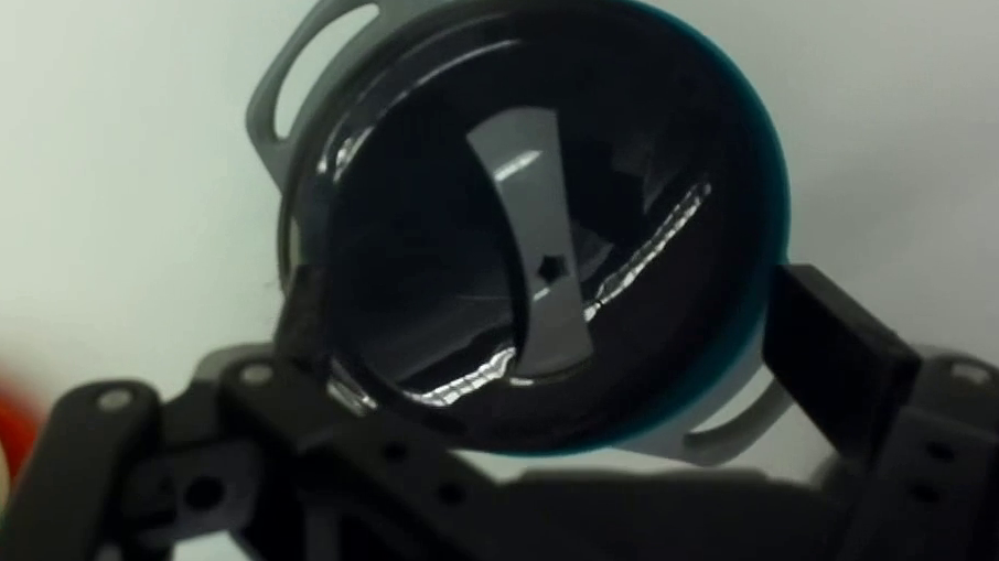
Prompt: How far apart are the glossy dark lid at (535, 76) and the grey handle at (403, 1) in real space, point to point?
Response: 3.2 centimeters

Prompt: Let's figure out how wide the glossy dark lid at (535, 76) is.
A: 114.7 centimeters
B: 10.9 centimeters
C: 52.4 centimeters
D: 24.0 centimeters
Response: B

